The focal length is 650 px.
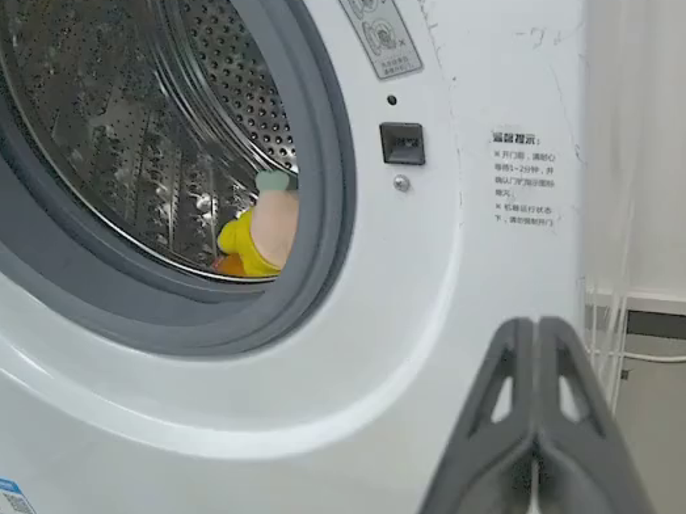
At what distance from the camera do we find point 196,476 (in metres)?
0.55

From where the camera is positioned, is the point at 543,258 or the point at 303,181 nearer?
the point at 543,258

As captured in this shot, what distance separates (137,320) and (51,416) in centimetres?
14.1

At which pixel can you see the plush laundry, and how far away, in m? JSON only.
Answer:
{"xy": [259, 232], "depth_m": 0.571}

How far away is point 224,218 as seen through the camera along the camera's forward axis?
0.64 m

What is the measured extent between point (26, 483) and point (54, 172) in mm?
298

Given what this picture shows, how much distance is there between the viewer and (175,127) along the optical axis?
0.64m

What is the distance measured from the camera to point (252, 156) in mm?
643

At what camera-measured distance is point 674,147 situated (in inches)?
29.23

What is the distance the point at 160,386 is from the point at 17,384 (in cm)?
12.9

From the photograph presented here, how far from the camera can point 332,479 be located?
474 mm

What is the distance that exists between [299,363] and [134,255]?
211 mm

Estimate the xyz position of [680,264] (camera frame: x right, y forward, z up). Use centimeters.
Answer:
(45.6, 80.3, -0.5)

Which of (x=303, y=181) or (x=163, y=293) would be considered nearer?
(x=303, y=181)

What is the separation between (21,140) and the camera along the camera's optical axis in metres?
0.58

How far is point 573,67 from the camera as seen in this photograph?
0.864 ft

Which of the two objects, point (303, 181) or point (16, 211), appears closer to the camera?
point (303, 181)

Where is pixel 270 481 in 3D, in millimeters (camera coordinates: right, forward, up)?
(-54, 507, -170)
